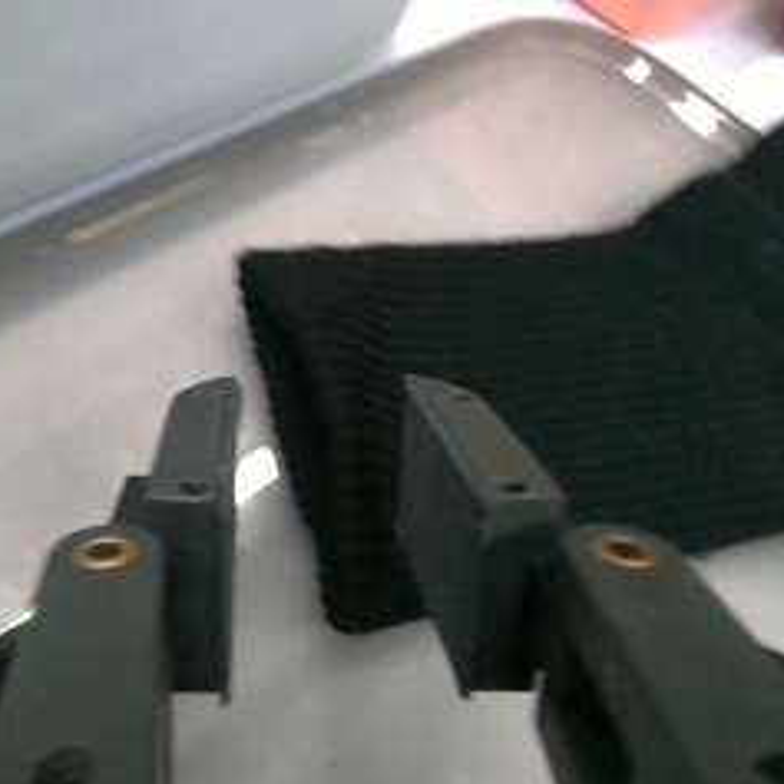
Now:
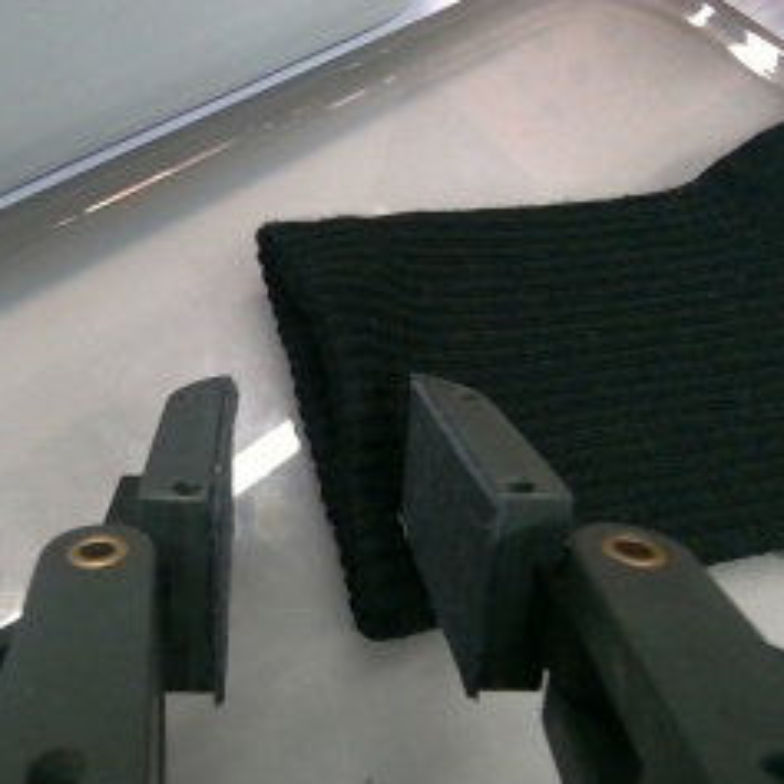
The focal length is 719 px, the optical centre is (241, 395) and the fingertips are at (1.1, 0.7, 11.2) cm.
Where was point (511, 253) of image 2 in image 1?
[467, 283]
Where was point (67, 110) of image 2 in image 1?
[55, 146]
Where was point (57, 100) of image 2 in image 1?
[47, 137]
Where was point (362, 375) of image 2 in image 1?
[343, 384]
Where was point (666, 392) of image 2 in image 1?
[604, 411]
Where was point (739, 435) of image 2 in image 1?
[668, 451]
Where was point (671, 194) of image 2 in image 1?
[612, 234]
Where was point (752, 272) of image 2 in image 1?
[681, 305]
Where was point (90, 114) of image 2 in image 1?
[79, 148]
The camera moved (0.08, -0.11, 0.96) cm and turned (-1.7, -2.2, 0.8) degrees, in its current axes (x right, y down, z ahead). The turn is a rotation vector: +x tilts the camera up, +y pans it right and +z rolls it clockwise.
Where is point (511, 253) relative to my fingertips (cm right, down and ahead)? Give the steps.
Match in image 1: (467, 283)
Lens distortion: small
Without the rotation = (467, 283) rotated by (1.7, 2.2, -0.8) degrees = (497, 256)
Shift in x = 497 - 511 = -14 px
Pixels from centre = 497 - 241 = 256 px
Depth = (focal length × move right - pixels from centre × move ahead) / shift = (719 × 0.08 - 256 × 0.96) / (-14) = (57.52 - 245.76) / (-14) = -188.24 / (-14) = 13.4 cm
Right of the camera = (x - centre x) × depth / focal length = (511 - 241) × 13.4 / 719 = 5.0 cm
Down from the camera = (y - centre y) × depth / focal length = (253 - 395) × 13.4 / 719 = -2.6 cm
From the fingertips = (right, down, depth) - fingertips = (5.0, -2.6, 13.4) - (1.1, 0.7, 11.2) = (3.9, -3.3, 2.2) cm
Between the fingers? no
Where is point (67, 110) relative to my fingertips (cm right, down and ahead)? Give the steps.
Match in image 1: (55, 146)
Lens distortion: small, but the parallax is too slight for a reliable depth
Estimated depth ≈ 13.4 cm
Right of the camera = (x - centre x) × depth / focal length = (67 - 241) × 13.4 / 719 = -3.2 cm
Down from the camera = (y - centre y) × depth / focal length = (110 - 395) × 13.4 / 719 = -5.3 cm
From the fingertips = (right, down, depth) - fingertips = (-3.2, -5.3, 13.4) - (1.1, 0.7, 11.2) = (-4.3, -6.0, 2.2) cm
Between the fingers? no
